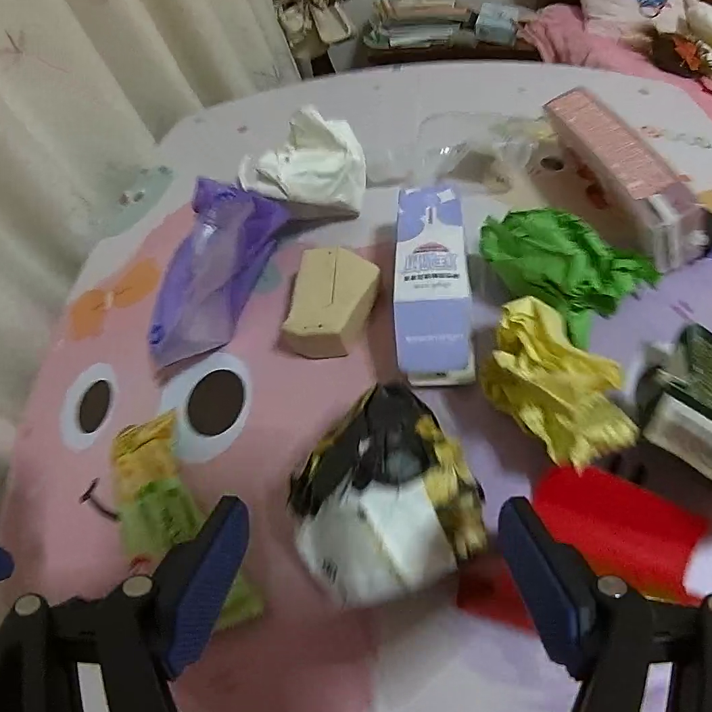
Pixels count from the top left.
Planning a pinch grasp: is the lilac carton narrower than the 6 centimetres finger gap?
Yes

depth check: the red box seen at 609,529 vs the purple bag, which is farther
The purple bag

What would you say the width of the tan box seen at 332,305 is? A rough figure will do. Spell it out.
Four centimetres

Who's closer to the camera, the white tissue or the pink box seen at 623,163?
The pink box

What depth would a depth sensor at the camera report for the lilac carton? A rough figure will do. Spell it out.
Eighteen centimetres

